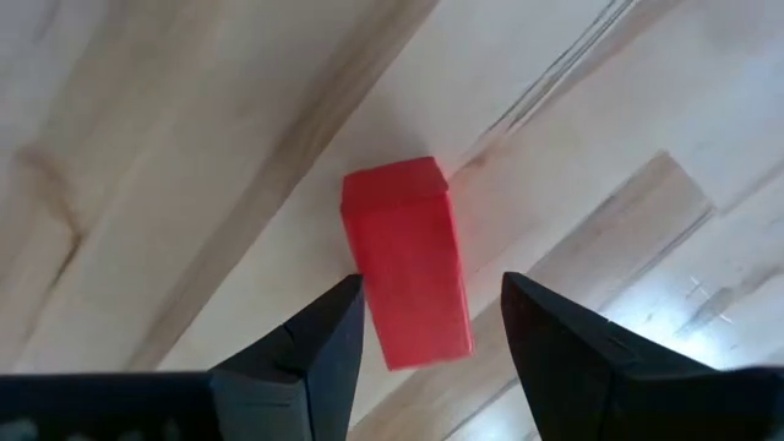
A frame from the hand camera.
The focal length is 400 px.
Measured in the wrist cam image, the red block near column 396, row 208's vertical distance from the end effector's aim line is 2 cm up.
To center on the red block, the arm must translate left.
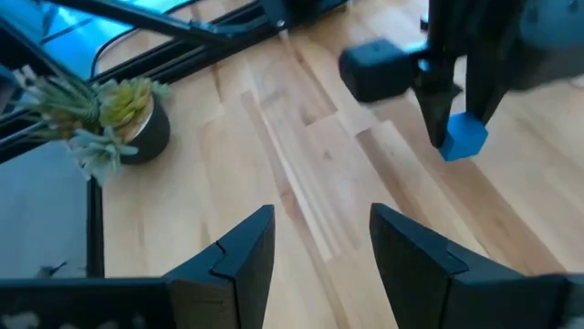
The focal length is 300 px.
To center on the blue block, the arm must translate right.
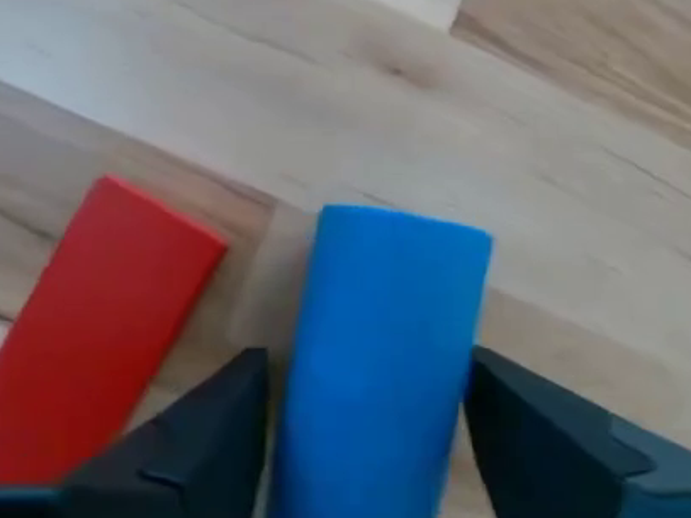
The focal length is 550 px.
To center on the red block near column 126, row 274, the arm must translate left.
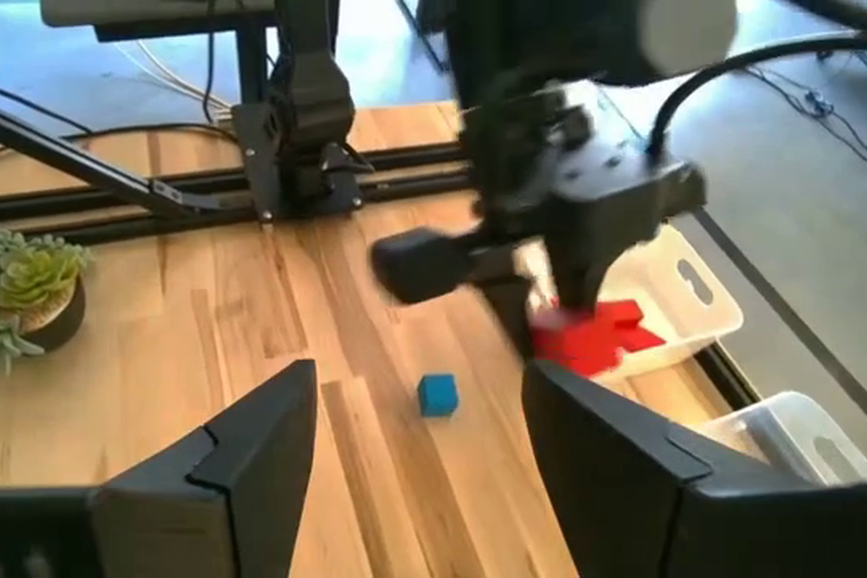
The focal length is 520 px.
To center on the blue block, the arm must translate right.
